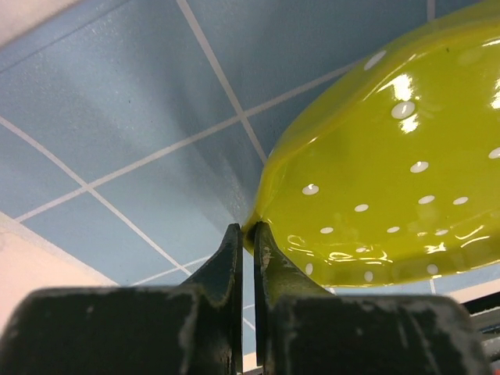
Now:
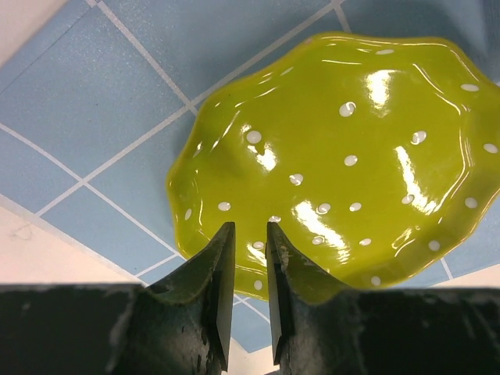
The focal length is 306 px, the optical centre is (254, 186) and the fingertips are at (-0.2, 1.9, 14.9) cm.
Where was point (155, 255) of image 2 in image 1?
[153, 268]
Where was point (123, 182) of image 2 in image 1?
[137, 191]
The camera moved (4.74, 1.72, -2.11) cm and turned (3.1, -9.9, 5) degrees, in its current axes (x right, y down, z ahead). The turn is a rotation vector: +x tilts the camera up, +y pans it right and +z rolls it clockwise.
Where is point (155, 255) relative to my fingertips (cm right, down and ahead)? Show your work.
In image 1: (153, 268)
Lens distortion: small
Without the rotation = (153, 268) rotated by (-3.1, 9.9, -5) degrees = (216, 289)
Disparity in x = 216 - 155 = 61 px
Pixels from centre = 216 - 254 = -38 px
Depth = (focal length × move right - pixels from centre × move ahead) / disparity = (306 × 4.74 - (-38) × (-2.11)) / 61 = (1450.44 - 80.18) / 61 = 1370.26 / 61 = 22.5 cm
Right of the camera = (x - centre x) × depth / focal length = (155 - 254) × 22.5 / 306 = -7.3 cm
Down from the camera = (y - centre y) × depth / focal length = (255 - 186) × 22.5 / 306 = 5.1 cm
Offset = (right, down, depth) - fingertips = (-7.3, 5.1, 22.5) - (-0.2, 1.9, 14.9) = (-7.1, 3.2, 7.6) cm
Would the fingertips close on that exact spot? no
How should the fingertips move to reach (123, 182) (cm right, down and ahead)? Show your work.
In image 1: (137, 191)
Lens distortion: small
Without the rotation = (137, 191) rotated by (-3.1, 9.9, -5) degrees = (196, 214)
Disparity in x = 196 - 123 = 73 px
Pixels from centre = 196 - 254 = -58 px
Depth = (focal length × move right - pixels from centre × move ahead) / disparity = (306 × 4.74 - (-58) × (-2.11)) / 73 = (1450.44 - 122.38) / 73 = 1328.06 / 73 = 18.2 cm
Right of the camera = (x - centre x) × depth / focal length = (123 - 254) × 18.2 / 306 = -7.8 cm
Down from the camera = (y - centre y) × depth / focal length = (182 - 186) × 18.2 / 306 = -0.2 cm
Offset = (right, down, depth) - fingertips = (-7.8, -0.2, 18.2) - (-0.2, 1.9, 14.9) = (-7.6, -2.1, 3.3) cm
Would the fingertips close on that exact spot? no
